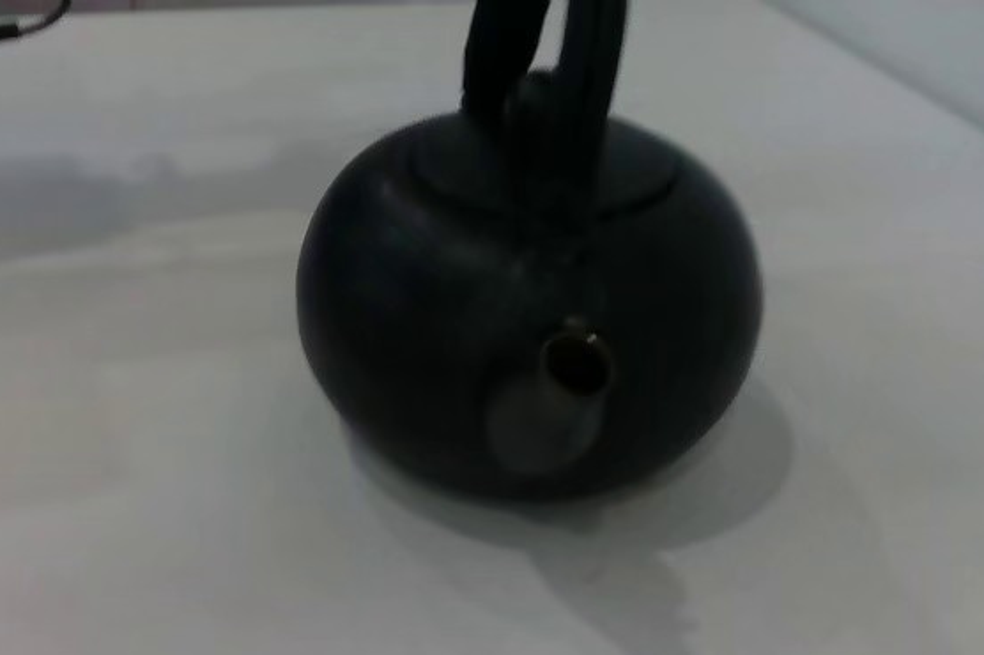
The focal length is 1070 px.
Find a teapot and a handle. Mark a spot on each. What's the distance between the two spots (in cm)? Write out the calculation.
Teapot: pixel (530, 319), depth ≈ 24.5 cm
Handle: pixel (588, 80), depth ≈ 23.4 cm
Difference across the image ≈ 5.2 cm
Depth difference = 24.5 − 23.4 = 1.1 cm
Straight-line distance = √(difference across the image² + depth difference²) = √(5.2² + 1.1²) = 5.3 cm
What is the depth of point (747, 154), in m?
0.49
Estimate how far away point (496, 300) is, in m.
0.25
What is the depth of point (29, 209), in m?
0.43
